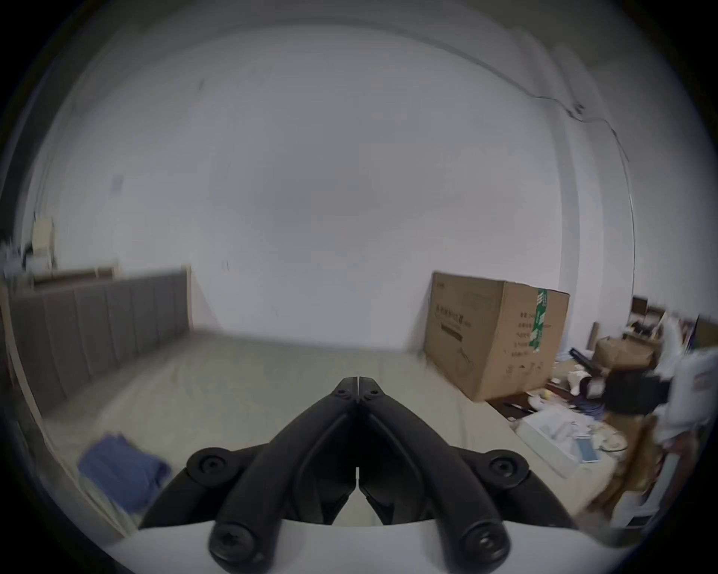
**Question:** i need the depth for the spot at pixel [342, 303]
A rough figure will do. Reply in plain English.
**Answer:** From the lens, the spot at pixel [342, 303] is about 48in away.

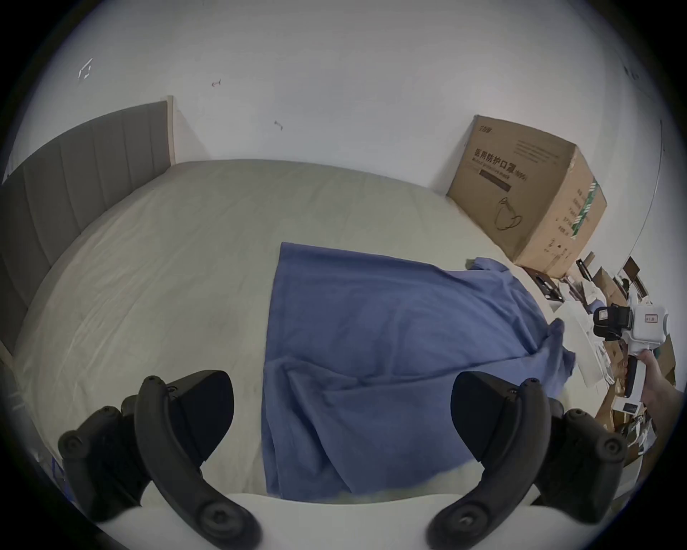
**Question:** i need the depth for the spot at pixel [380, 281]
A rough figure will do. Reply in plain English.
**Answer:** From the lens, the spot at pixel [380, 281] is about 13in away.

